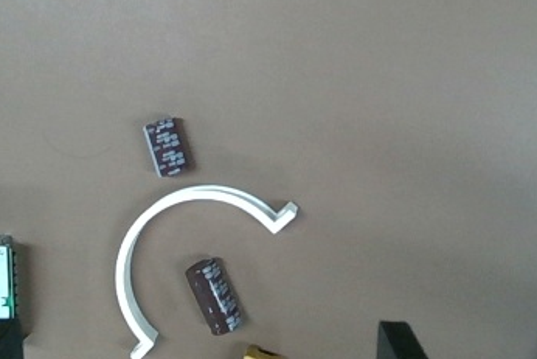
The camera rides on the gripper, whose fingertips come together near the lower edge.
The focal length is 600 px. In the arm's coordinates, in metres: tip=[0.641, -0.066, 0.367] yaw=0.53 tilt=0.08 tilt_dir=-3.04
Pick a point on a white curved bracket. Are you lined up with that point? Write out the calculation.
White curved bracket: pixel (238, 198)
Where the gripper would land: (256, 172)
Error right in the image ≈ -0.016 m
Error up in the image ≈ -0.019 m
Image right, in the arm's axes = (cos(yaw), sin(yaw)) = (cos(0.53), sin(0.53)) = (0.863, 0.506)
Image up, in the arm's axes = (-sin(yaw), cos(yaw)) = (-0.506, 0.863)
Move = error right · image right + error up · image up = -0.016 · (0.863, 0.506) + (-0.019) · (-0.506, 0.863) = (-0.004, -0.024) m
New position = tip + move = (0.641, -0.066) + (-0.004, -0.024) = (0.637, -0.090) m
Distance to move = √((-0.004)² + (-0.024)²) = 0.024 m
Lined up (within 0.02 m)? 0.024 ≥ 0.02, so no
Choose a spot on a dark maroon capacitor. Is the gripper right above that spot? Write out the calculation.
Dark maroon capacitor: pixel (207, 275)
Where the gripper would land: (256, 172)
Error right in the image ≈ -0.043 m
Error up in the image ≈ -0.086 m
Image right, in the arm's axes = (cos(yaw), sin(yaw)) = (cos(0.53), sin(0.53)) = (0.863, 0.506)
Image up, in the arm's axes = (-sin(yaw), cos(yaw)) = (-0.506, 0.863)
Move = error right · image right + error up · image up = -0.043 · (0.863, 0.506) + (-0.086) · (-0.506, 0.863) = (0.006, -0.096) m
New position = tip + move = (0.641, -0.066) + (0.006, -0.096) = (0.647, -0.162) m
Distance to move = √(0.006² + (-0.096)²) = 0.096 m
Lined up (within 0.02 m)? 0.096 ≥ 0.02, so no
